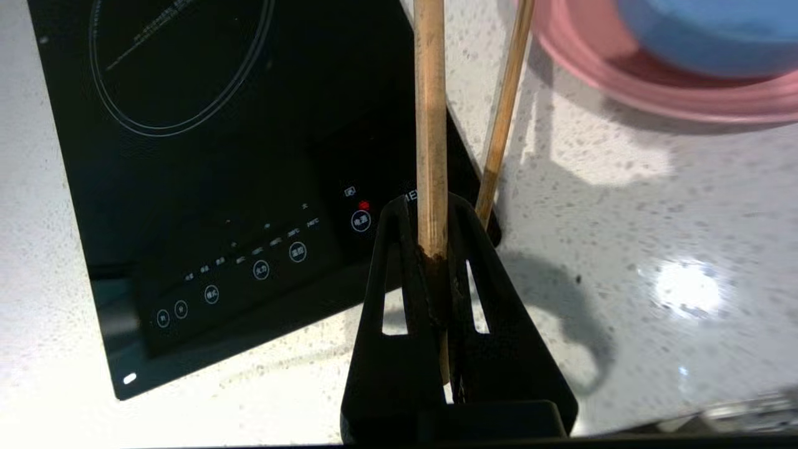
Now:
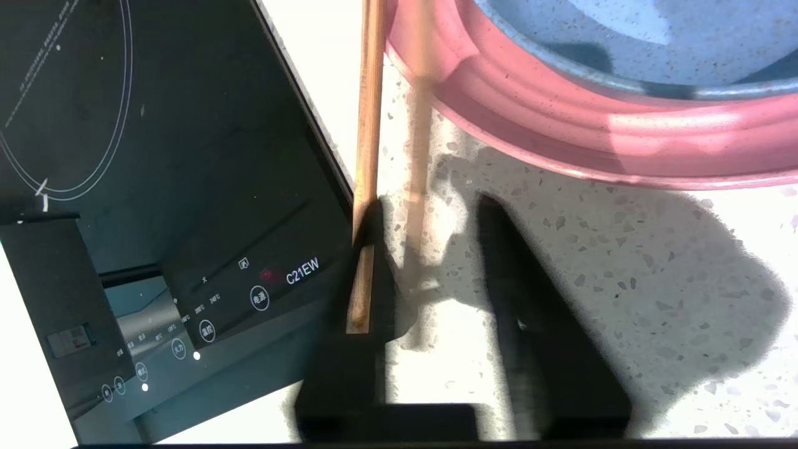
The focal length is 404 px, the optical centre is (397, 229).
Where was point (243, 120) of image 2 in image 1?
[372, 76]
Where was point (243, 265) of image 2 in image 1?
[349, 193]
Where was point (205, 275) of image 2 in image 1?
[306, 202]
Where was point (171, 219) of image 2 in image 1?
[279, 155]
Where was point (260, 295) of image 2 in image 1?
[362, 218]
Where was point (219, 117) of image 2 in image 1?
[349, 73]
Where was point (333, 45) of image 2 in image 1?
[461, 29]
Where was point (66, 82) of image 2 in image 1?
[191, 36]
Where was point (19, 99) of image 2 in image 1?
[133, 47]
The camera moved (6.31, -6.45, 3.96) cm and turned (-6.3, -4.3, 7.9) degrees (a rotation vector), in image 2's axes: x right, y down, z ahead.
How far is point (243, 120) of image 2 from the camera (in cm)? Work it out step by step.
Same point in image 1: (372, 76)
Lens distortion: small
With the camera's turn undone = (372, 76) rotated by (6.3, 4.3, -7.9) degrees = (377, 27)
Disparity in x = 377 - 243 = 134 px
Pixels from centre = 377 - 397 = -20 px
Depth = (focal length * move right - pixels from centre * move ahead) / disparity = (404 * 6.31 - (-20) * 3.96) / 134 = (2549.24 - (-79.2)) / 134 = 2628.44 / 134 = 19.6 cm
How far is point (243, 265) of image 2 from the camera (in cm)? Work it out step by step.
Same point in image 1: (349, 193)
Lens distortion: small
With the camera's turn undone = (349, 193) rotated by (6.3, 4.3, -7.9) degrees = (371, 153)
Disparity in x = 371 - 243 = 128 px
Pixels from centre = 371 - 397 = -26 px
Depth = (focal length * move right - pixels from centre * move ahead) / disparity = (404 * 6.31 - (-26) * 3.96) / 128 = (2549.24 - (-102.96)) / 128 = 2652.2 / 128 = 20.7 cm
